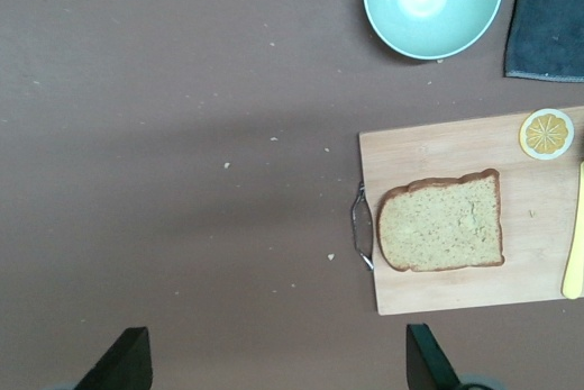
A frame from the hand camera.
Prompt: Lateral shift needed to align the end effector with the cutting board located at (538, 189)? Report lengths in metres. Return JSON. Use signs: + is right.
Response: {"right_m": 0.279}

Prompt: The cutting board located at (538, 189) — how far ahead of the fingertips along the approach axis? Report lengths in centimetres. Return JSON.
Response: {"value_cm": 33.4}

